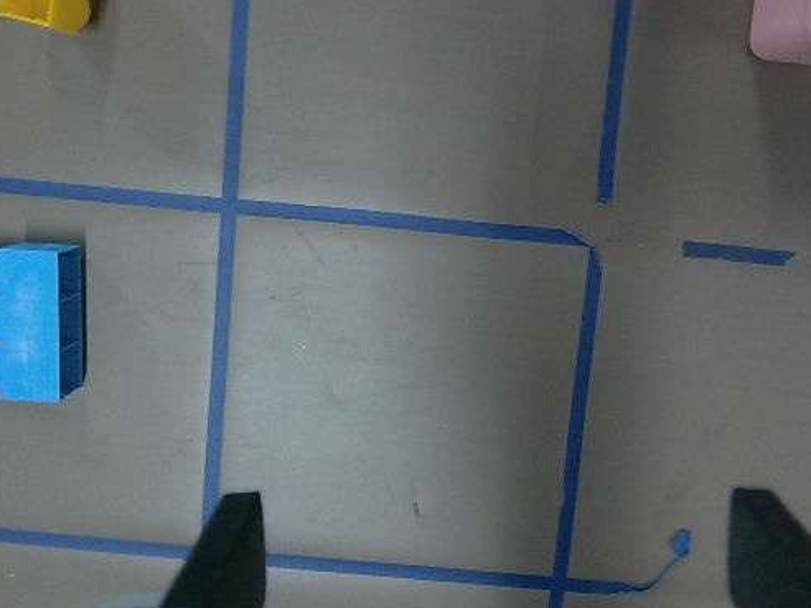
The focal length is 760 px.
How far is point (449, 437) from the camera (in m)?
0.51
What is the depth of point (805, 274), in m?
0.51
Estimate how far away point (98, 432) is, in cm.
50.8
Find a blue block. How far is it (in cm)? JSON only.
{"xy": [32, 320], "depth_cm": 46.5}
